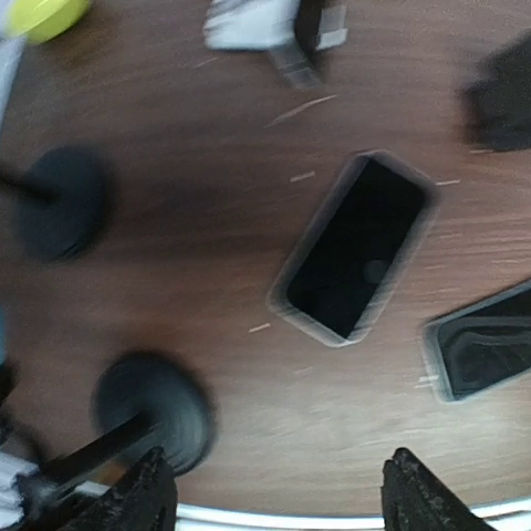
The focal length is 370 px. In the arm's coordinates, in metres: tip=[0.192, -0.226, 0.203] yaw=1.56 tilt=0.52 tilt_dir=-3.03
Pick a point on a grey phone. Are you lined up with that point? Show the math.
Grey phone: at (354, 249)
Going straight down, the gripper lands at: (297, 367)
Error right in the image ≈ 0.045 m
Error up in the image ≈ 0.092 m
Image right, in the arm's axes = (cos(yaw), sin(yaw)) = (cos(1.56), sin(1.56)) = (0.011, 1.000)
Image up, in the arm's axes = (-sin(yaw), cos(yaw)) = (-1.000, 0.011)
Move = error right × image right + error up × image up = 0.045 × (0.011, 1.000) + 0.092 × (-1.000, 0.011) = (-0.092, 0.046) m
Target = tip + move = (0.192, -0.226) + (-0.092, 0.046) = (0.100, -0.180) m
Distance to move = √((-0.092)² + 0.046²) = 0.103 m
Lined up (within 0.02 m)? 0.103 ≥ 0.02, so no
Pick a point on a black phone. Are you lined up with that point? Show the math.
Black phone: at (503, 332)
Going straight down, the gripper lands at: (297, 367)
Error right in the image ≈ 0.173 m
Error up in the image ≈ 0.024 m
Image right, in the arm's axes = (cos(yaw), sin(yaw)) = (cos(1.56), sin(1.56)) = (0.011, 1.000)
Image up, in the arm's axes = (-sin(yaw), cos(yaw)) = (-1.000, 0.011)
Move = error right × image right + error up × image up = 0.173 × (0.011, 1.000) + 0.024 × (-1.000, 0.011) = (-0.022, 0.173) m
Target = tip + move = (0.192, -0.226) + (-0.022, 0.173) = (0.170, -0.053) m
Distance to move = √((-0.022)² + 0.173²) = 0.174 m
Lined up (within 0.02 m)? 0.174 ≥ 0.02, so no
